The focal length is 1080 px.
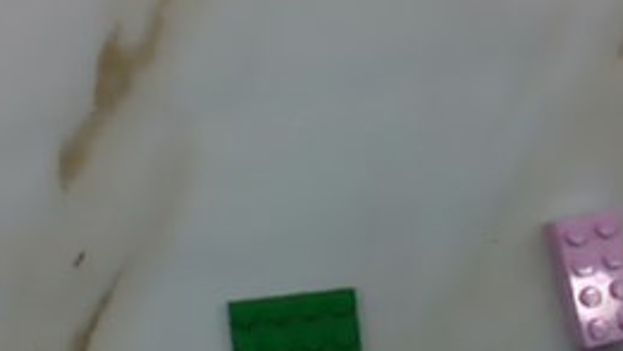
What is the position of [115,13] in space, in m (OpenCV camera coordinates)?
(-0.048, -0.040, 0.268)

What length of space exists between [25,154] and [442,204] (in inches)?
4.13

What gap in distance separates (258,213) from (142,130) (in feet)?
0.12

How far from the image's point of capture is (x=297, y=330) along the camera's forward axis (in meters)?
0.27

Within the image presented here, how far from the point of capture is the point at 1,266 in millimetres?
259

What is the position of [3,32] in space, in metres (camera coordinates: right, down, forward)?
(-0.075, -0.035, 0.264)

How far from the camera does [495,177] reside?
0.28 meters

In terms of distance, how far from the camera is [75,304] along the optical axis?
26.1 cm

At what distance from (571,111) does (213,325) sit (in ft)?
0.35

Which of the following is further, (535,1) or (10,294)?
(535,1)

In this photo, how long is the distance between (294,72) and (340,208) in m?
0.04

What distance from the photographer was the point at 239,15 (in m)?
0.27

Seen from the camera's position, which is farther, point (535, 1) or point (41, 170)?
point (535, 1)

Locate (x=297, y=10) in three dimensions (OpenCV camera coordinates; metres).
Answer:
(-0.004, -0.041, 0.274)

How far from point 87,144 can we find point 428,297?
0.09 meters

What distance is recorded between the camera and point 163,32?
26.9 centimetres

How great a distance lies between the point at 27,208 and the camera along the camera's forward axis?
0.26 m

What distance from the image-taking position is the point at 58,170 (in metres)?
0.26

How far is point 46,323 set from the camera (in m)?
0.26

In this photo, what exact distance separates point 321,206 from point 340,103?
2.6 cm
